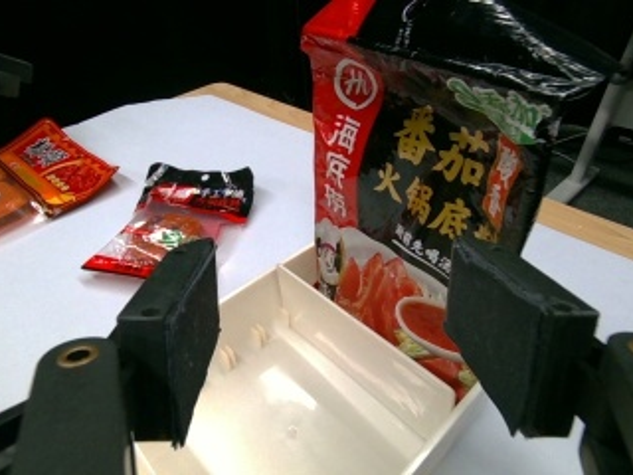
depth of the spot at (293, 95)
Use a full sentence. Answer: From where the picture was taken, the spot at (293, 95) is about 1669 mm away.
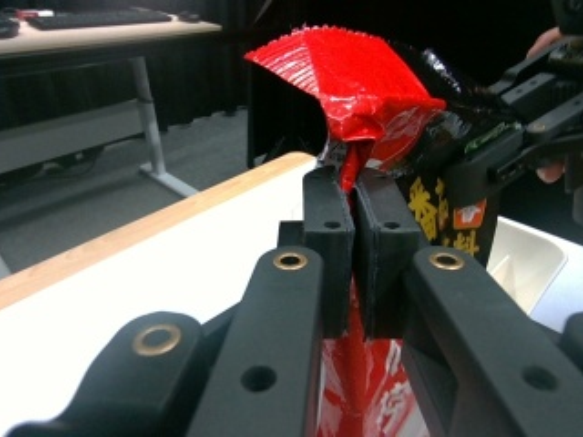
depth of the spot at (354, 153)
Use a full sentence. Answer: From where the picture was taken, the spot at (354, 153) is about 112 mm away.
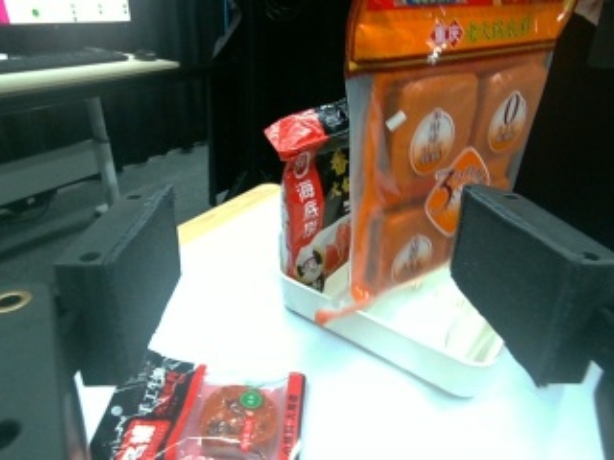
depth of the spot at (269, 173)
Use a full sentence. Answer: From where the picture was taken, the spot at (269, 173) is about 1677 mm away.
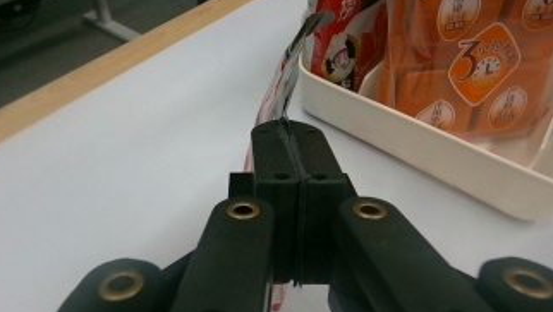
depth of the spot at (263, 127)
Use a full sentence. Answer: From where the picture was taken, the spot at (263, 127) is about 126 mm away.
